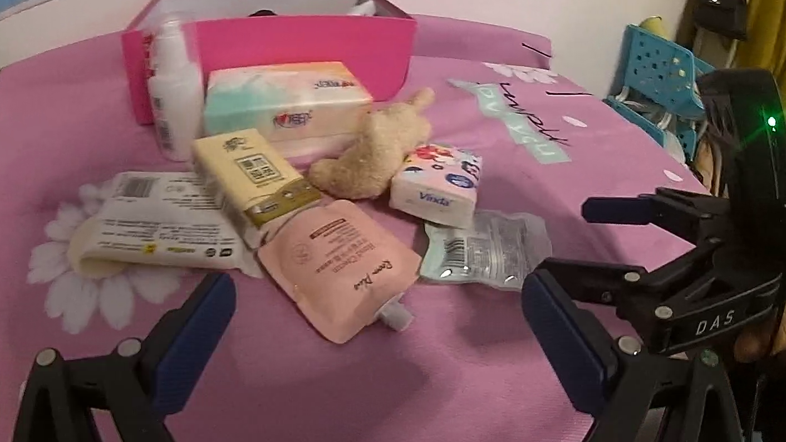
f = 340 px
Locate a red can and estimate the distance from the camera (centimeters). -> No red can in view, so I can't say.
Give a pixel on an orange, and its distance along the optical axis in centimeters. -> I can't find the orange in this picture.
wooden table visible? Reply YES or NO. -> NO
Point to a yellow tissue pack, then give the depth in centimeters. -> <252, 173>, 18.8 centimetres
